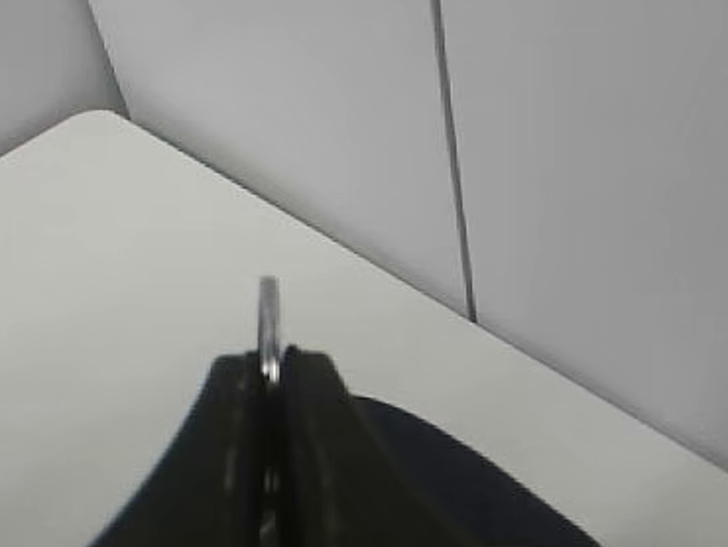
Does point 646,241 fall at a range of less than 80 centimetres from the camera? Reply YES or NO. YES
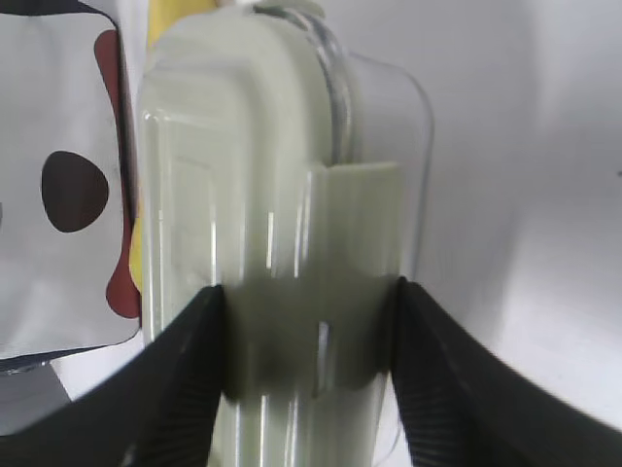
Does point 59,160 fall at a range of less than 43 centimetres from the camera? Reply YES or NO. YES
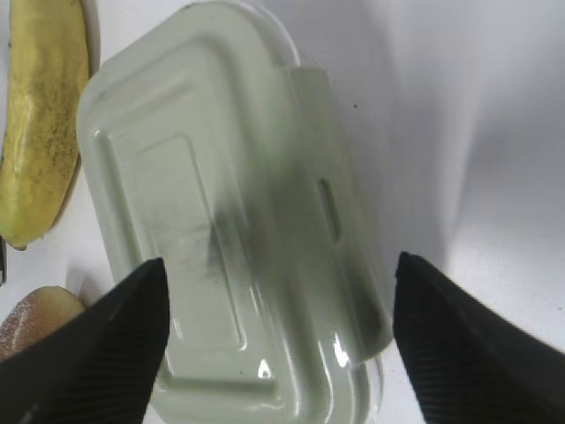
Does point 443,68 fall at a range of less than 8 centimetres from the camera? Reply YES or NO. NO
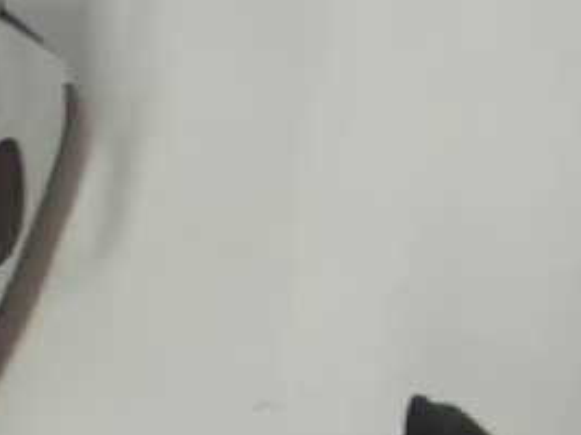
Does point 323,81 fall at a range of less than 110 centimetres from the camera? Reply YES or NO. YES
